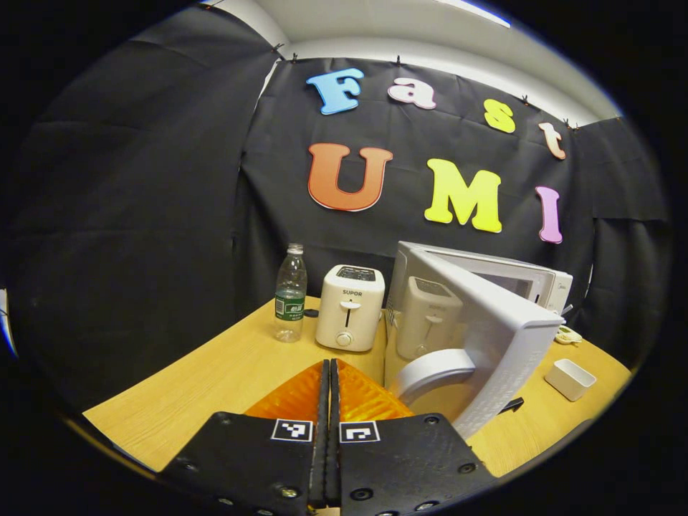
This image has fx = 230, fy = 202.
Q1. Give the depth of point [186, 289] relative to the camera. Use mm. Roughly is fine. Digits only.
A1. 606

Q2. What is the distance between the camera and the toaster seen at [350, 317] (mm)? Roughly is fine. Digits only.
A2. 396

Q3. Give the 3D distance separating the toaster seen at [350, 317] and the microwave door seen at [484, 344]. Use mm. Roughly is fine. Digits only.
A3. 311

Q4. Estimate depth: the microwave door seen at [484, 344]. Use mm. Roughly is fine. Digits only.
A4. 99

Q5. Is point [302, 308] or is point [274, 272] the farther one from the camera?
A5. point [274, 272]

